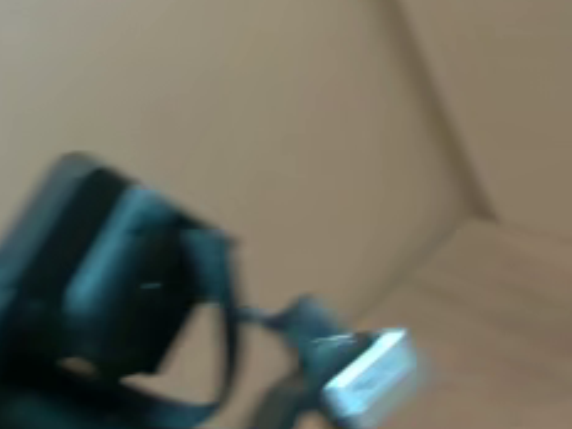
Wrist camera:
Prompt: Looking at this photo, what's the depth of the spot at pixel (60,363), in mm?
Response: 273 mm

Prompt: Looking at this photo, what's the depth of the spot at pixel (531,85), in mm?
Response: 834 mm

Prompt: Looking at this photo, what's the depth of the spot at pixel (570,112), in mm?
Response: 813 mm

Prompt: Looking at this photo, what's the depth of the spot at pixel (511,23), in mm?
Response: 801 mm

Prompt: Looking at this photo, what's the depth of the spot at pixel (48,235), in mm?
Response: 261 mm

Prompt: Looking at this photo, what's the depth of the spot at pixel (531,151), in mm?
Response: 900 mm

